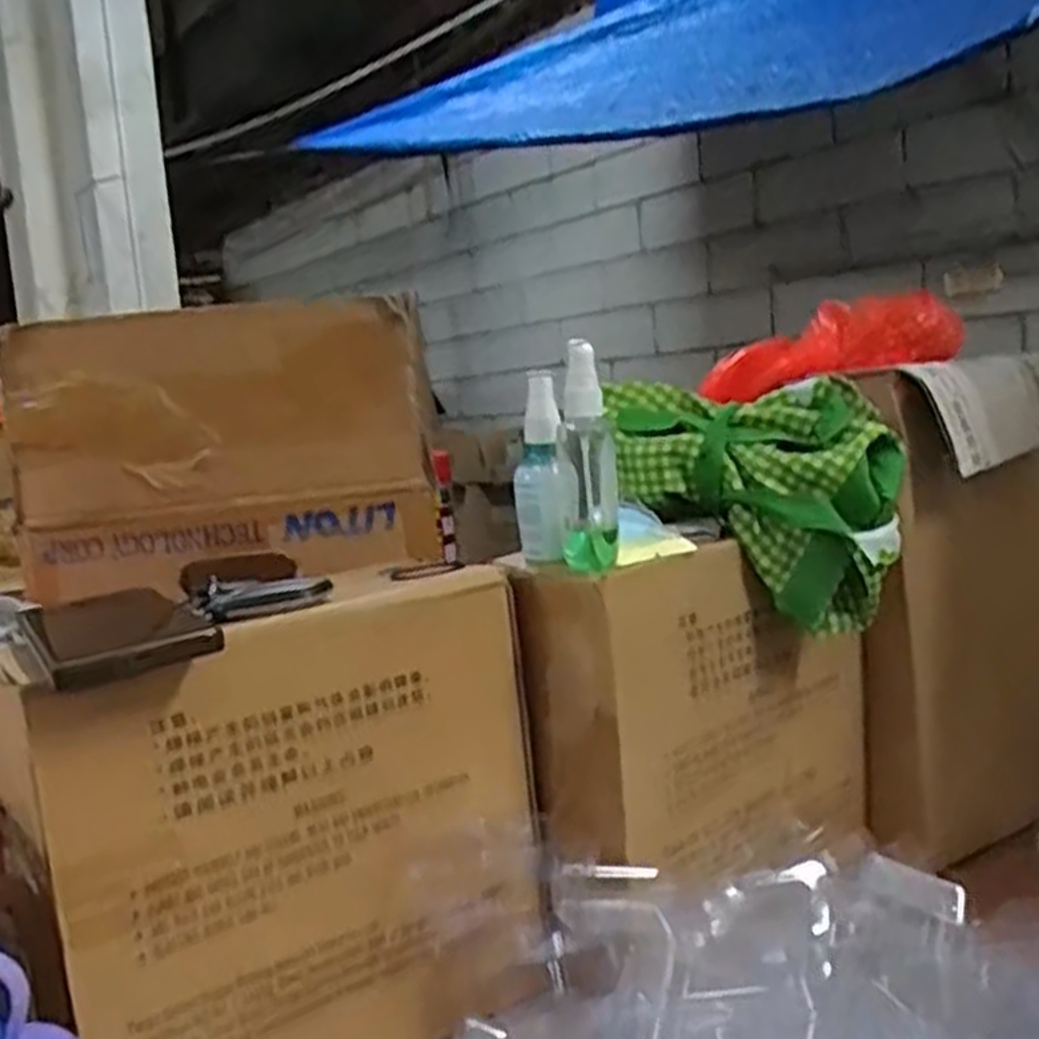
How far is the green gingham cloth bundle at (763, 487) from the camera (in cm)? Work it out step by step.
Endpoints: (617, 474), (904, 474)
Real size: about 19.7 cm
Size in pixels = 904 - 617 = 287 px
Focal length: about 1020 px
Depth = focal length * real size / size in pixels = 1020 * 19.7 / 287 = 70.0 cm
